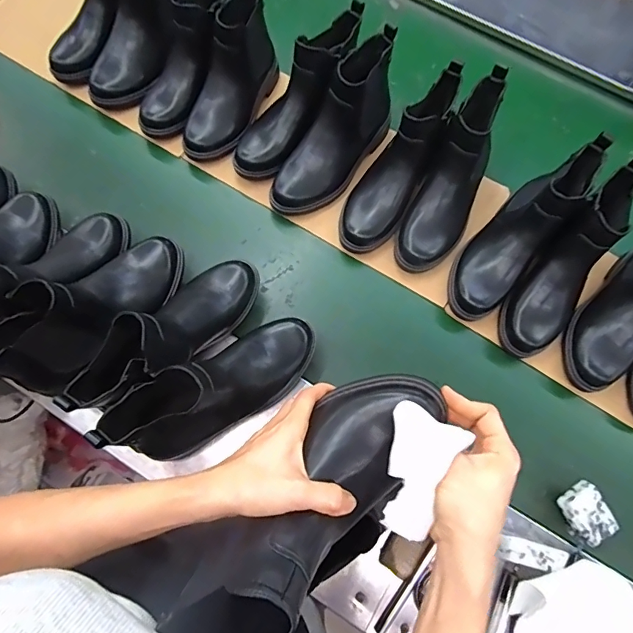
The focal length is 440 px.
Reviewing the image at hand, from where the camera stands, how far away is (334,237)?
0.748 m

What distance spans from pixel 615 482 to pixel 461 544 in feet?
1.628

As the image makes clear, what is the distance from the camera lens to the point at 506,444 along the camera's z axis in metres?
0.348

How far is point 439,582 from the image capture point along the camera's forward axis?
1.063 ft

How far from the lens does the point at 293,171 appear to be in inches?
29.13

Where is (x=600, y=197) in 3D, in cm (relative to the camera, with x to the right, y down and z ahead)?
(38.7, -16.2, 60.8)

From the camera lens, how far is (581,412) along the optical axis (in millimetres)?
707

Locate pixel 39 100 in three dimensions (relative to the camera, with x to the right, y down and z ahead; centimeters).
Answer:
(-51.7, -40.2, 82.7)

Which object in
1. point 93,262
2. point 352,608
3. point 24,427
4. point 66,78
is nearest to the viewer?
point 352,608

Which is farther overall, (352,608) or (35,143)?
(35,143)

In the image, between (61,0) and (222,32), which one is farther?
(61,0)

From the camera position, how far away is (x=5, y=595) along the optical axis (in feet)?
0.720

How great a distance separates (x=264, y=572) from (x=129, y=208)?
71.0cm

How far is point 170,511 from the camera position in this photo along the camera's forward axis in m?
0.324

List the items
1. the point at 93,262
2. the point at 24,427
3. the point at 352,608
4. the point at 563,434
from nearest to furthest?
the point at 352,608
the point at 93,262
the point at 563,434
the point at 24,427

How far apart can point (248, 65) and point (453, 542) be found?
72.7 cm

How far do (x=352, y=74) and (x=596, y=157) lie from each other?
0.364m

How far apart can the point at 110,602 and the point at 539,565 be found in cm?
50.8

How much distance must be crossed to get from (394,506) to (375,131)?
622mm

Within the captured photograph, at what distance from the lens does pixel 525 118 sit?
847 millimetres

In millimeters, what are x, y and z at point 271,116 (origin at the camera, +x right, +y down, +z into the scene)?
(-77, -338, 752)

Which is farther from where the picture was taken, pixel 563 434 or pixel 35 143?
pixel 35 143

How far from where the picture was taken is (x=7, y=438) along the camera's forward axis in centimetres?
93.2
